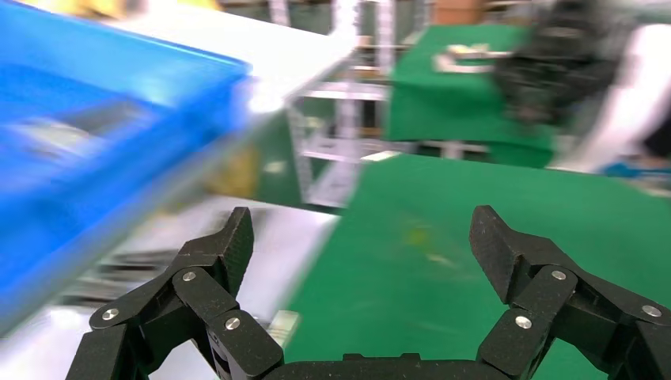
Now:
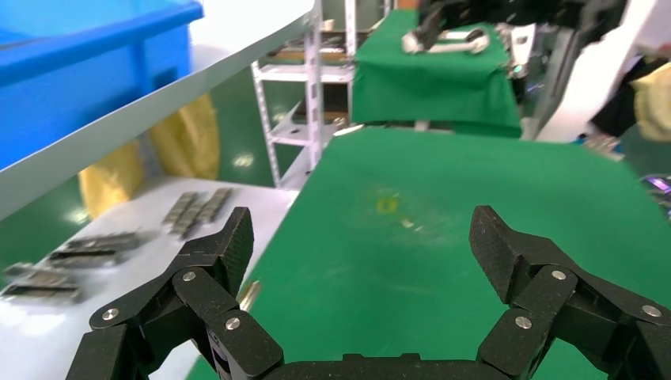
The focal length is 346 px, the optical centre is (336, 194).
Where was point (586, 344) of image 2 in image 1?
on the gripper
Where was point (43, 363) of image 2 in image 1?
hidden
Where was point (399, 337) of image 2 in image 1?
out of view
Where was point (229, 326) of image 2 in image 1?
on the gripper
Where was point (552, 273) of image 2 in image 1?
on the gripper
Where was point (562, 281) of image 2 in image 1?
on the gripper
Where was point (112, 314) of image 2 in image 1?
on the gripper
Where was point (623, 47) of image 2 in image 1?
out of view
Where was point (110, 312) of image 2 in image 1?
on the gripper
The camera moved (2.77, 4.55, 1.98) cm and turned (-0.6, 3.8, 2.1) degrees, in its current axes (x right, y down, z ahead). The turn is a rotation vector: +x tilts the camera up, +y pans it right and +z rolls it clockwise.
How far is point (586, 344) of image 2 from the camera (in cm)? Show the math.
Match in image 1: it moves with the camera, so can't triangulate
Depth ≈ 10.0 cm
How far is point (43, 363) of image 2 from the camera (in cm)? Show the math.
Match in image 1: hidden, so can't triangulate
Depth ≈ 46.2 cm
